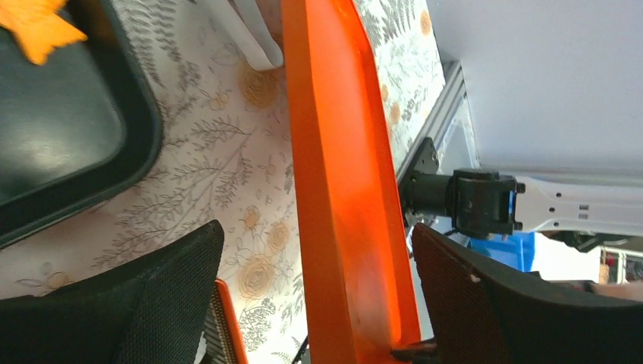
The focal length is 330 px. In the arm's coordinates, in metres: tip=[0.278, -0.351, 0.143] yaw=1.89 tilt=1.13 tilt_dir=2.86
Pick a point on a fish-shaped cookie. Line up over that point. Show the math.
Fish-shaped cookie: pixel (29, 19)
Spot straight below the gripper: (178, 207)
Error right in the picture ≈ -0.081 m
Error up in the picture ≈ 0.099 m
Picture right, in the arm's axes = (cos(yaw), sin(yaw)) = (cos(1.89), sin(1.89)) = (-0.314, 0.949)
Picture up, in the arm's axes = (-sin(yaw), cos(yaw)) = (-0.949, -0.314)
Move = error right × picture right + error up × picture up = -0.081 × (-0.314, 0.949) + 0.099 × (-0.949, -0.314) = (-0.069, -0.108) m
Goal = tip + move = (0.278, -0.351) + (-0.069, -0.108) = (0.209, -0.459) m
Distance to move = √((-0.069)² + (-0.108)²) = 0.128 m
Lined up already (within 0.02 m)? 0.128 ≥ 0.02, so no
